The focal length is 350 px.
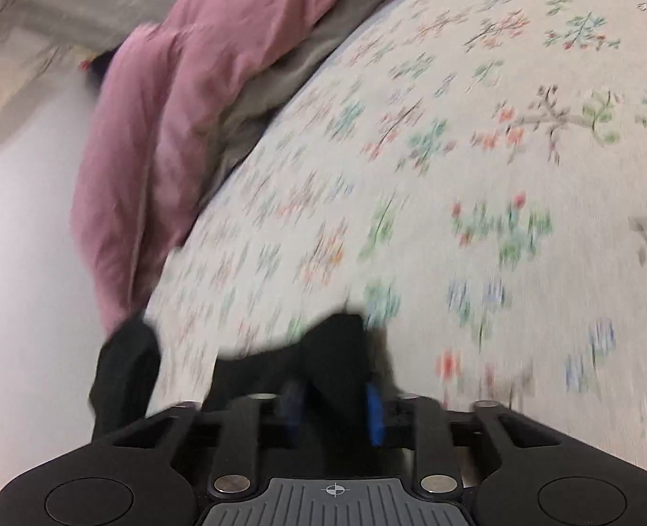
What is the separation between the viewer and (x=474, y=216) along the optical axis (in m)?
0.148

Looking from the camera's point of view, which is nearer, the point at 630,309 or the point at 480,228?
the point at 630,309

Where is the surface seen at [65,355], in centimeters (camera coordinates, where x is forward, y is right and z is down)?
(115.8, -109.7, 35.3)

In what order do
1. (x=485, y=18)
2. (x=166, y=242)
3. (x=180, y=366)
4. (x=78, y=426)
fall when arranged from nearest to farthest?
(x=485, y=18) → (x=180, y=366) → (x=166, y=242) → (x=78, y=426)

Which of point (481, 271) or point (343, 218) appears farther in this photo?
point (343, 218)

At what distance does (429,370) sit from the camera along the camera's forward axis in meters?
0.135

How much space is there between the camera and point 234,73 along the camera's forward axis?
1.523ft

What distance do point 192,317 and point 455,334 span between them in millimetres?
382

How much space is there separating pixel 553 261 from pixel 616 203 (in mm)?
35

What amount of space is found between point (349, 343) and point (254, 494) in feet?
0.331

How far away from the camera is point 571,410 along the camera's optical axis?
0.083m

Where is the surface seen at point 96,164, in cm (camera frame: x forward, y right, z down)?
(62.3, -48.7, -22.3)

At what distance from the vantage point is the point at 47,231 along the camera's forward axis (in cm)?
137.1

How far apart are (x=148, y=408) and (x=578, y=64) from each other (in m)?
0.644

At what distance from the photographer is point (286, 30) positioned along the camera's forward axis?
418 mm

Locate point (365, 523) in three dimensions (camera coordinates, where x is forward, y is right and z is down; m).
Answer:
(0.044, 0.006, 0.041)

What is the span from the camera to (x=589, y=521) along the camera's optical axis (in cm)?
3.3

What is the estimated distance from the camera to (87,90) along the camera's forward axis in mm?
1754

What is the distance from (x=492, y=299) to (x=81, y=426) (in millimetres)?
1562

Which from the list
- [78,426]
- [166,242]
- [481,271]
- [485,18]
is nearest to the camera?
[481,271]

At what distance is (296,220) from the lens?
29.5 cm

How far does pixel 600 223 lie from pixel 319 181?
226 millimetres

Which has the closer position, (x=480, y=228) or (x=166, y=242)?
(x=480, y=228)
